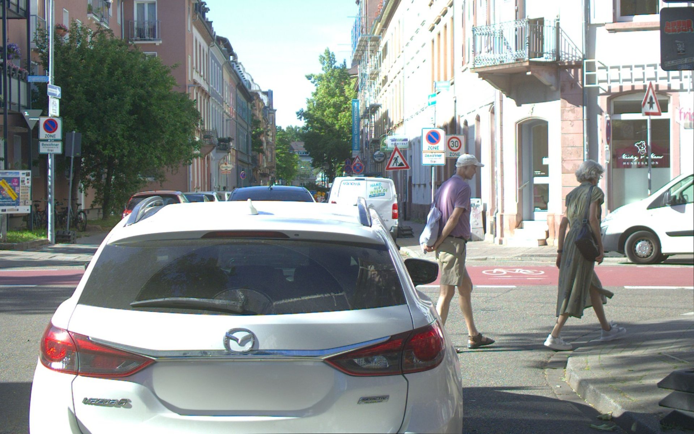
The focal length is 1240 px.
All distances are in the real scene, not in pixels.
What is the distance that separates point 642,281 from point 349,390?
14.7 meters

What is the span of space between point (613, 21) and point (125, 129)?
725 inches

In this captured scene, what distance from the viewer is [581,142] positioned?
93.5ft

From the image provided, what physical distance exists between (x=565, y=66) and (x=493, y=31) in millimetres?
2109

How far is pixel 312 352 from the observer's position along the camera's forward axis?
4.55 meters

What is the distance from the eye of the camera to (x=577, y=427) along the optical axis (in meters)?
8.03

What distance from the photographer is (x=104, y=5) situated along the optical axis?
58559 mm

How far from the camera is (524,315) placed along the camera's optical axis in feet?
47.4

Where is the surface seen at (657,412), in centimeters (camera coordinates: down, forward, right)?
(127, 795, 201)

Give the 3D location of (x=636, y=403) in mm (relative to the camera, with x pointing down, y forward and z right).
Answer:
(1270, 8310, 1956)

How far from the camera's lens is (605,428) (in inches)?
319

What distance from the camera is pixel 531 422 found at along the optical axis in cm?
824

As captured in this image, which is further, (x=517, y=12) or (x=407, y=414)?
(x=517, y=12)

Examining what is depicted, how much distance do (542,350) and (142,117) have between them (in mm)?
31733

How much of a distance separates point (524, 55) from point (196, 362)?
26141mm

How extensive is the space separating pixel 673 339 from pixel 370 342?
776 cm

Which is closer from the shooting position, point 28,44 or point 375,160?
point 28,44

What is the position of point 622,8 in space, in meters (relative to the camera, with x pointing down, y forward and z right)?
(-4.60, 28.10, 6.31)

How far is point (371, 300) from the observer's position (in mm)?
4650

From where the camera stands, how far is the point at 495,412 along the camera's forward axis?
28.1ft

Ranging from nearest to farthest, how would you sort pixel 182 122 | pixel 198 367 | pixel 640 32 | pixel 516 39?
pixel 198 367, pixel 640 32, pixel 516 39, pixel 182 122

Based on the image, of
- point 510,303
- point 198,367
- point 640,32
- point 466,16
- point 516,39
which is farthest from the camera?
point 466,16

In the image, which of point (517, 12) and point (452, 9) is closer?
point (517, 12)
